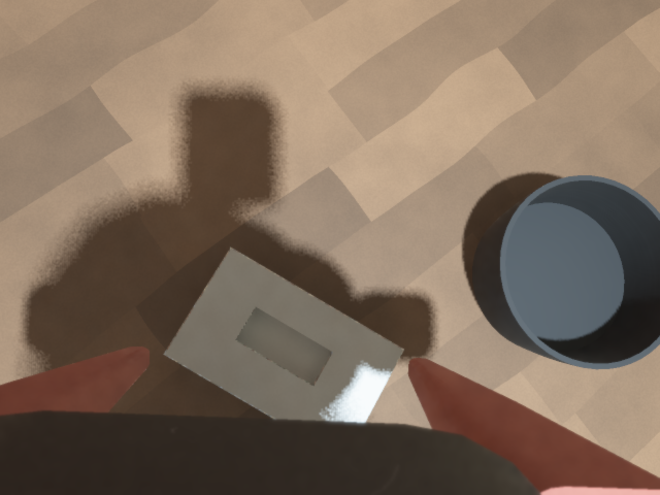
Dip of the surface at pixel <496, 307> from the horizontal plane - 85°
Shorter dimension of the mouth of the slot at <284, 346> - 0.6 in
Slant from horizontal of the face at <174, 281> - 0°
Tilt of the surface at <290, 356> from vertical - 90°
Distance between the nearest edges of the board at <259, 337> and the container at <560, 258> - 1.5 in
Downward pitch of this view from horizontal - 80°
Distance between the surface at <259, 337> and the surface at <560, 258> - 4.9 in
